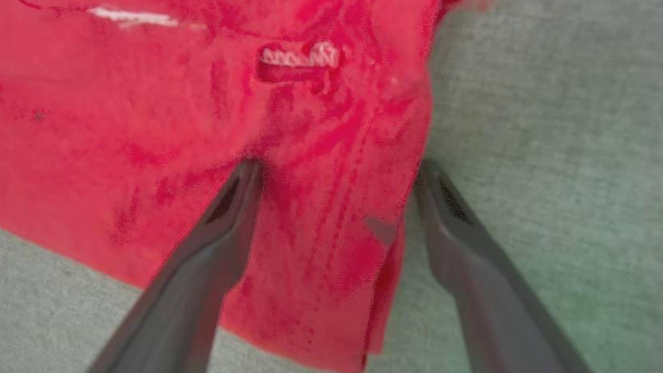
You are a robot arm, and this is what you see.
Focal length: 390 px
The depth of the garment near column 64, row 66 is 0.112m.
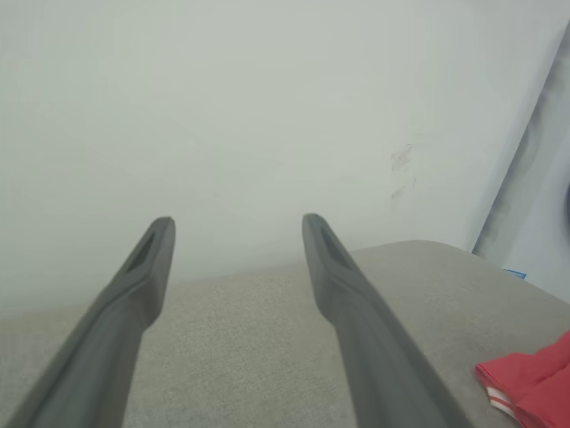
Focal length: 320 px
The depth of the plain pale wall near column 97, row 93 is 0.387m.
